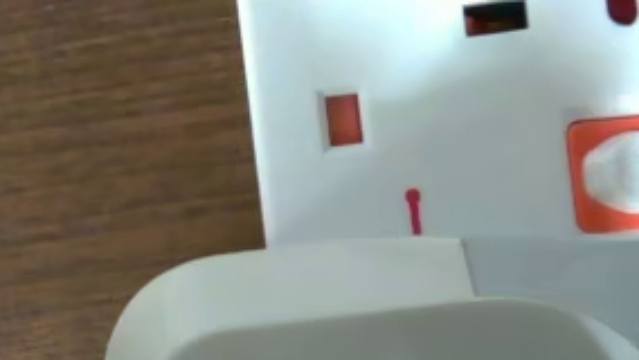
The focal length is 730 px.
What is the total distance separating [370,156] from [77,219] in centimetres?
6.3

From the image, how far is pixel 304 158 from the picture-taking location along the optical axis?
0.110 meters

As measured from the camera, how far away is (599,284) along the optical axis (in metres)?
0.076

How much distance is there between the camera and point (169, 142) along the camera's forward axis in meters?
0.141

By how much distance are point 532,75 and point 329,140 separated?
0.103 feet

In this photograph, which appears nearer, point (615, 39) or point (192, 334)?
point (192, 334)

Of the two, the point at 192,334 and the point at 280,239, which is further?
the point at 280,239

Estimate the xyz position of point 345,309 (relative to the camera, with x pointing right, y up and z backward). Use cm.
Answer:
(0.3, -1.3, -7.4)

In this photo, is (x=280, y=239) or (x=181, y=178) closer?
(x=280, y=239)

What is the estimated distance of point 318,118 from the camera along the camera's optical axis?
11.0 centimetres

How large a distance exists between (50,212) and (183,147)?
0.029 m

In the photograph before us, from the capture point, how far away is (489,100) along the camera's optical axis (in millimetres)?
109

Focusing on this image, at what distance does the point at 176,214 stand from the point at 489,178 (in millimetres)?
61

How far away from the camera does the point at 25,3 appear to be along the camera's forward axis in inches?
5.76

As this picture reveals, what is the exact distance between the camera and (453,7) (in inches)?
4.35

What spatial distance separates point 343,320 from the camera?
0.239 ft

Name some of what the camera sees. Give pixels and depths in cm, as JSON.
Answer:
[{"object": "red switch", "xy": [637, 169], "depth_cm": 10.7}]

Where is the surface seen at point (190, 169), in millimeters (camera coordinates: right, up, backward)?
(-24, 2, -140)
